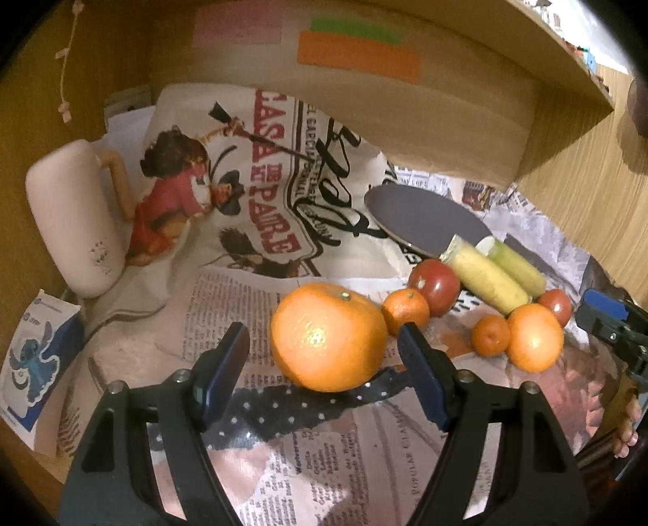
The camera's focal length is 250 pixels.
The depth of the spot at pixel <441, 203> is 36.3 cm.
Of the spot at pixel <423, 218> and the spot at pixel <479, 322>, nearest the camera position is the spot at pixel <479, 322>.
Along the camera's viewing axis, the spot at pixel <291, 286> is 20.8 cm out.
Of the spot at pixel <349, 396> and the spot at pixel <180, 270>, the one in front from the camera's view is the spot at pixel <349, 396>.
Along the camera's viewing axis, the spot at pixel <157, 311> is 15.0 cm out.
